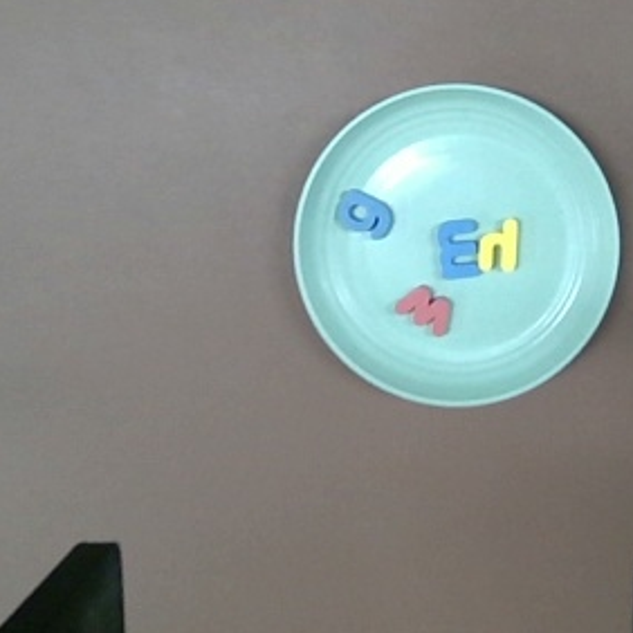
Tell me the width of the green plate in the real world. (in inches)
about 7.8 inches
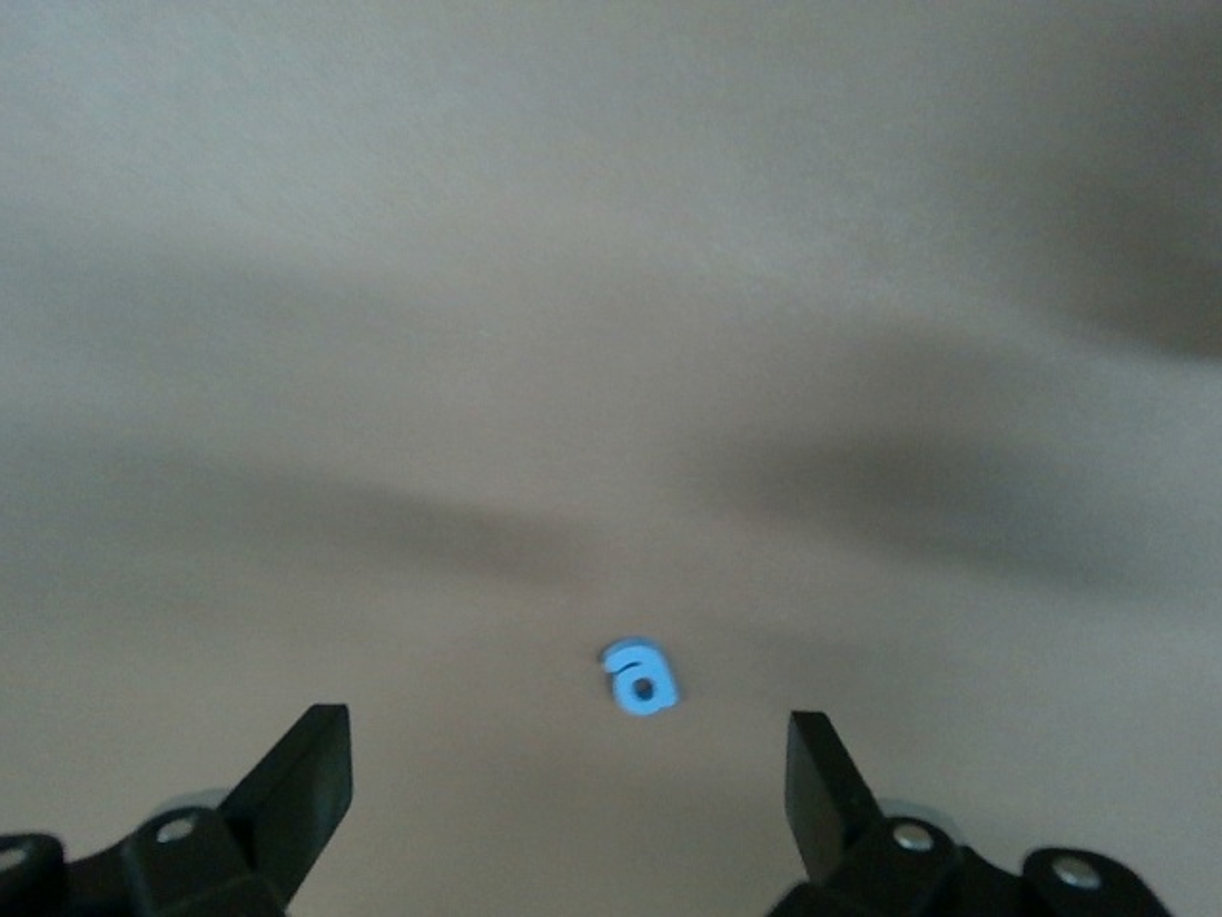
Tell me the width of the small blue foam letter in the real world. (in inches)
about 1.0 inches
